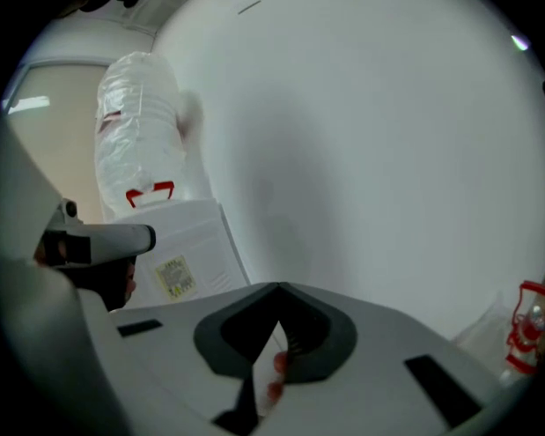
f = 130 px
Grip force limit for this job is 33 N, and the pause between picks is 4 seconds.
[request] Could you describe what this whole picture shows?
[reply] A wide-angle camera looks past a grey gripper at a plain, pale surface. On the left are a plastic-wrapped item and a white container, and at the right edge is something clear with red parts. Some fingertips can be seen around the gripper.
[request] Taking depth into account, what's the distance between the spot at pixel (282, 147) and the yellow label at (173, 277)? Report lengths in mm.
[reply] approximately 305 mm
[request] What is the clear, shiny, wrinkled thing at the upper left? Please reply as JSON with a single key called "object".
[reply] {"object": "something wrapped in clear plastic"}
[request] From the camera, how far is the yellow label at (173, 277)? Report lengths in mm.
[reply] approximately 199 mm
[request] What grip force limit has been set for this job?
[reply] The grip force limit is 33 N.
[request] Distance of the spot at pixel (326, 147) from the lens? Report lengths in mm.
[reply] approximately 188 mm
[request] Distance of the spot at pixel (305, 260) from the lens? Report lengths in mm.
[reply] approximately 256 mm
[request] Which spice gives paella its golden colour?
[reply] Saffron
